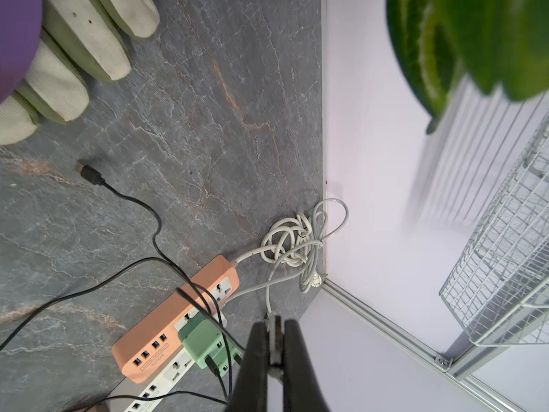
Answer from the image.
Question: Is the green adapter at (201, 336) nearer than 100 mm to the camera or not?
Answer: no

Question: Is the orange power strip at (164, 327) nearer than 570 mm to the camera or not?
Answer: yes

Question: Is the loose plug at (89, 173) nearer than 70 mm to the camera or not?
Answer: no

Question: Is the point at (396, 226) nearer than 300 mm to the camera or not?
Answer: no

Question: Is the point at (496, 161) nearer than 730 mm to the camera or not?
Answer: yes

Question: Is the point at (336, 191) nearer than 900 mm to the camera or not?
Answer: yes

